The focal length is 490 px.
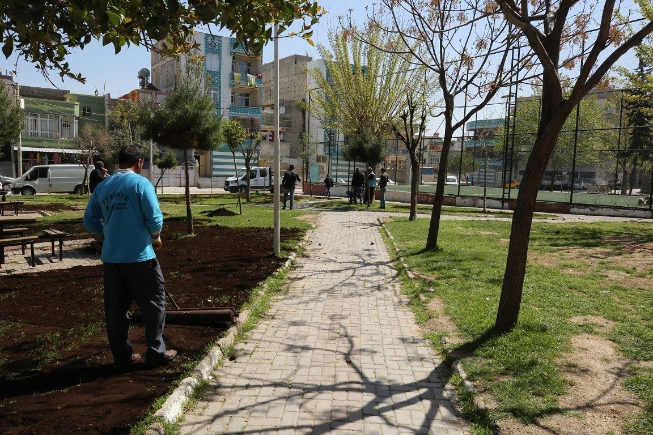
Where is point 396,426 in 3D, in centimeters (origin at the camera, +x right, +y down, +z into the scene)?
(51, 153, 359)

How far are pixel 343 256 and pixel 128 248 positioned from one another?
272 inches

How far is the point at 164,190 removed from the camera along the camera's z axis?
133 feet

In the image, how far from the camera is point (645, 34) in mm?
4441

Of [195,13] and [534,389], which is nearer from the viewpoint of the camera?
[534,389]

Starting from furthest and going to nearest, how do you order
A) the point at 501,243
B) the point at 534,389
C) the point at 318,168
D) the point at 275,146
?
the point at 318,168
the point at 501,243
the point at 275,146
the point at 534,389

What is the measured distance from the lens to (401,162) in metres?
43.9

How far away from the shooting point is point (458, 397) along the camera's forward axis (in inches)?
162

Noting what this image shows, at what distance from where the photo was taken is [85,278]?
768 cm

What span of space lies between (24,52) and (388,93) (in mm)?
25052

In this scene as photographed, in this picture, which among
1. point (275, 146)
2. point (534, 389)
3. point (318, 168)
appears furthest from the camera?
point (318, 168)

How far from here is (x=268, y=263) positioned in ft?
30.1

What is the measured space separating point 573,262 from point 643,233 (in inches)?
237

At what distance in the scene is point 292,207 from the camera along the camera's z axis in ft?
72.5

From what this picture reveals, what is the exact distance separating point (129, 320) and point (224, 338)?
3.66 ft

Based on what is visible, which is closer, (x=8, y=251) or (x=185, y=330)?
(x=185, y=330)

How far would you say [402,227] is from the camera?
1534 centimetres

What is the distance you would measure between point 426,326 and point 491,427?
2.49m

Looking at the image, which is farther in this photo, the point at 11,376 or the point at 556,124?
the point at 556,124

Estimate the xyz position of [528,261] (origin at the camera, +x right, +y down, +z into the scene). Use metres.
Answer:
(3.92, 0.85, 9.55)

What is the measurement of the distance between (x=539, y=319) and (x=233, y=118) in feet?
145

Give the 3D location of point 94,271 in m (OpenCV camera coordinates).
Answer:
(-3.85, 0.90, 8.16)

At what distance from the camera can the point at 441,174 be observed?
10508 millimetres
